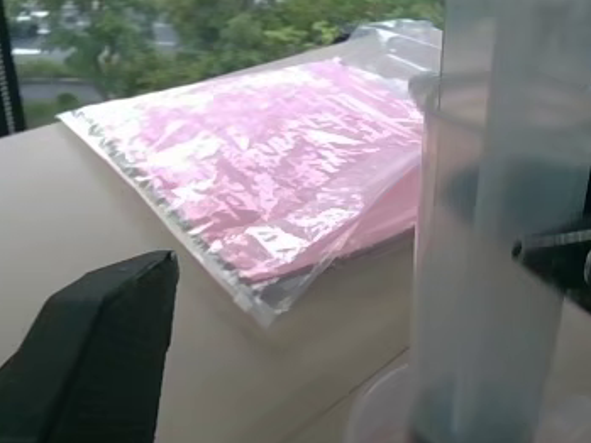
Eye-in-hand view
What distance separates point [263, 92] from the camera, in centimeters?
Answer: It's roughly 60.1 cm from the lens.
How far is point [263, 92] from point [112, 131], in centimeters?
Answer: About 14.2 cm, straight-line.
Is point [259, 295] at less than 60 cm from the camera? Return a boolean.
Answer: True
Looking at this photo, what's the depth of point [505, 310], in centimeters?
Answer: About 15.0 cm from the camera.
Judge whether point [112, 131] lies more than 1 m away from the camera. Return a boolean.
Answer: False
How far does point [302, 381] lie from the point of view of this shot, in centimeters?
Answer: It's roughly 35.2 cm from the lens.
